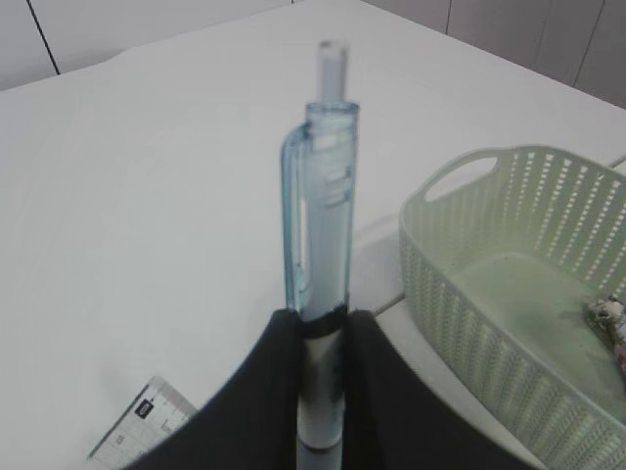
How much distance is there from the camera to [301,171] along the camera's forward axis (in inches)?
3.77

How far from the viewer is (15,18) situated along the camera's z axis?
63.6 cm

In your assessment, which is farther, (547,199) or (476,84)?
(476,84)

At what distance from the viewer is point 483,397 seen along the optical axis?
0.29m

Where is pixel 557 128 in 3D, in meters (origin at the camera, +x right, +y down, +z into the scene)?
(0.264, -0.098, 0.527)

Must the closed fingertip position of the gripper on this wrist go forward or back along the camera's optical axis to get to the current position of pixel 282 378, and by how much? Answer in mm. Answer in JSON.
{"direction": "back", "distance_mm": 34}

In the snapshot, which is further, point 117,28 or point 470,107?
point 117,28

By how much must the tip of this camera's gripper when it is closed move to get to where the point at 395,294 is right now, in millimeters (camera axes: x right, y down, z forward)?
(60, 26, 247)

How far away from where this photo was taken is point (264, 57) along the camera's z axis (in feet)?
2.27

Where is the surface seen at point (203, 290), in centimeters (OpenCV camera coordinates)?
(-8.6, 5.6, 37.8)

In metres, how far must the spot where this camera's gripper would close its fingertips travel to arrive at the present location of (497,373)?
0.17

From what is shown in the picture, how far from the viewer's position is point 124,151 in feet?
1.73

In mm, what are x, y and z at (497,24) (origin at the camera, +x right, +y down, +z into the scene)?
(462, -490, 1224)

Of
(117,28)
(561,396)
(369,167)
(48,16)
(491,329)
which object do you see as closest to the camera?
(561,396)

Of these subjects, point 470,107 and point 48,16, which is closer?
point 470,107

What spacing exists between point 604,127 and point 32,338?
22.63 inches

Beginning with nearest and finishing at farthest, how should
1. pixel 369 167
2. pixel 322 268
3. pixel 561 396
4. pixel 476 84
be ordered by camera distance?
pixel 322 268
pixel 561 396
pixel 369 167
pixel 476 84

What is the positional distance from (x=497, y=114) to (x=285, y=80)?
26.8 cm

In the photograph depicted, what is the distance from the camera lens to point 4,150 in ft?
1.76

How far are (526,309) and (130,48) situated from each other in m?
0.67

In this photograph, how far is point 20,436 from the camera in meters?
0.30

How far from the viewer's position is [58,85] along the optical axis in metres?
0.65

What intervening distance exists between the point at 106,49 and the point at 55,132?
22.0 centimetres

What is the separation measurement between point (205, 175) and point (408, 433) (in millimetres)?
445

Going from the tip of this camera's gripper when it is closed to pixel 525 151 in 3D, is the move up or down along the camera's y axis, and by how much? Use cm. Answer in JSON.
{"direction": "up", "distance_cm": 8.0}

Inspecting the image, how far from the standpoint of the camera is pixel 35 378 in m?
0.33

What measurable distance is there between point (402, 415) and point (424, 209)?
0.26 m
